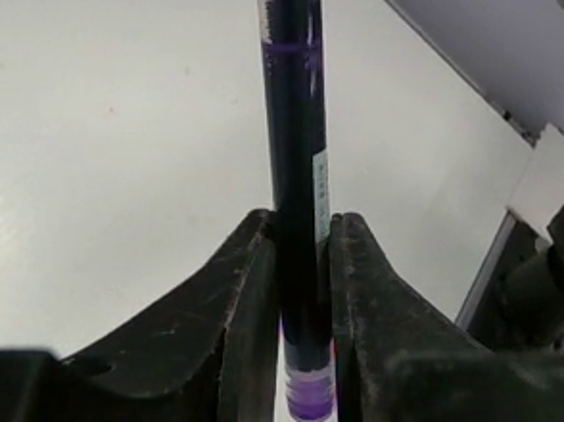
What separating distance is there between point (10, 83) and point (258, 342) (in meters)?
0.41

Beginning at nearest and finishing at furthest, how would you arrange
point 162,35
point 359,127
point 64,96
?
point 64,96, point 162,35, point 359,127

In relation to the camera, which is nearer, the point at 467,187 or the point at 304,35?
the point at 304,35

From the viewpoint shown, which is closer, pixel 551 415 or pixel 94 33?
pixel 551 415

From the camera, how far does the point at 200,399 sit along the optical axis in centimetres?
7.0

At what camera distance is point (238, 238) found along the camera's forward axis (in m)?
0.13

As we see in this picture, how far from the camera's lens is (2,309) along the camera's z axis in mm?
403

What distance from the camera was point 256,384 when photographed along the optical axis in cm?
10.7

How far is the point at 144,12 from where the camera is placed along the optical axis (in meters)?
0.57

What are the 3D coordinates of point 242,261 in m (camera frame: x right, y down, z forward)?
(-0.006, 0.007, 0.114)

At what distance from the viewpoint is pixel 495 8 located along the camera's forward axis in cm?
79.4

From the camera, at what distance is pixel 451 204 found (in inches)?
26.04

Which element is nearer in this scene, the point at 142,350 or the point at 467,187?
the point at 142,350

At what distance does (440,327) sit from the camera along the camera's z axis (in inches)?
3.44

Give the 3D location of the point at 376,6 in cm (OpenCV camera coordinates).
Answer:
(10.1, -21.6, 77.3)

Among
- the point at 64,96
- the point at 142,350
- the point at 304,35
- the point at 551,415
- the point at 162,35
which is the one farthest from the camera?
the point at 162,35

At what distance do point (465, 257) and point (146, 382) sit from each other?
587 millimetres

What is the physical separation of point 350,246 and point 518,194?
2.122ft

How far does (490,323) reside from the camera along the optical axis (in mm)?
595

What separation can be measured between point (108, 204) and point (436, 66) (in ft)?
1.43

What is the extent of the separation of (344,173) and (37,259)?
26.2 cm

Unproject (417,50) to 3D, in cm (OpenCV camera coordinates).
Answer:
(14.3, -16.8, 77.1)

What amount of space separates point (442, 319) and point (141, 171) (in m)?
0.42
